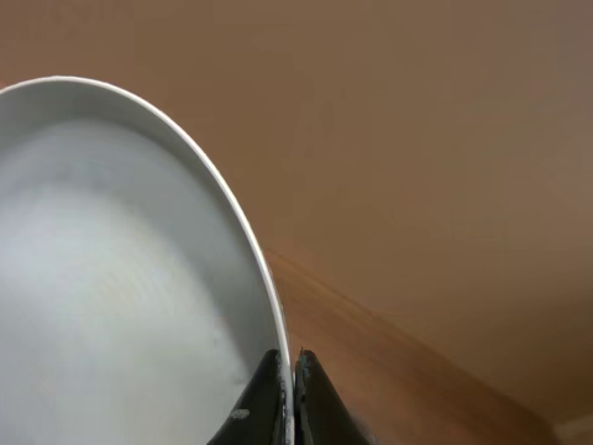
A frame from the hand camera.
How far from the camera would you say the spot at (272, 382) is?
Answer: 8 centimetres
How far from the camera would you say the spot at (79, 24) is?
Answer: 48 centimetres
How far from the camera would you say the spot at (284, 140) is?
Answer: 55 centimetres
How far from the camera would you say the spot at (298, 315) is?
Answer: 60 centimetres
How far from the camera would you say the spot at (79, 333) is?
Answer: 13 centimetres
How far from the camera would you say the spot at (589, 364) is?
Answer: 77 centimetres
